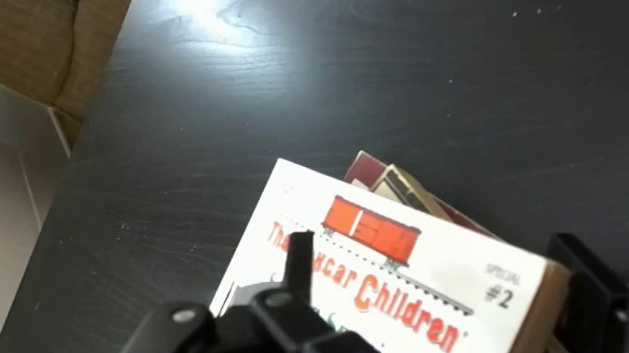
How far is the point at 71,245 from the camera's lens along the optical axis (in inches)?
17.91

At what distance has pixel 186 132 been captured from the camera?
390 millimetres

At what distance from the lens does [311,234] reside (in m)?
0.155

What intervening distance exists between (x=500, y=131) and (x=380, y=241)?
0.070 m

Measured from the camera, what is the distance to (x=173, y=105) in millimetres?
416

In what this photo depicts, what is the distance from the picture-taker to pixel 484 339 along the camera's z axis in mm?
147

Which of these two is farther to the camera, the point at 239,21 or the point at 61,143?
the point at 61,143

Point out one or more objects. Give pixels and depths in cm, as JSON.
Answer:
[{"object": "top book", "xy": [366, 286], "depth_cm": 18.4}]

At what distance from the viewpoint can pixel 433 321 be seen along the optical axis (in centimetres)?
16.0

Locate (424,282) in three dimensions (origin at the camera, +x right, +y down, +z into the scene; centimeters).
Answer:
(3.3, 3.2, 16.8)

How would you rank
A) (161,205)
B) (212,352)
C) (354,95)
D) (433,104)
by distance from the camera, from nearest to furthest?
1. (212,352)
2. (433,104)
3. (354,95)
4. (161,205)

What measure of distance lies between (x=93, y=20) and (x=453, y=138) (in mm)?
1054

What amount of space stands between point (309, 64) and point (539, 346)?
8.46 inches

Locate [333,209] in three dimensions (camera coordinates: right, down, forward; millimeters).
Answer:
(7, 13, 208)

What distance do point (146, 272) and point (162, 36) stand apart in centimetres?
21.3

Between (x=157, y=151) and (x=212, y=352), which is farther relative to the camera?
(x=157, y=151)

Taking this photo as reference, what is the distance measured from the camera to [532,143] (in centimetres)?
20.6

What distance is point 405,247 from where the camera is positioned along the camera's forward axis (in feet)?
0.586
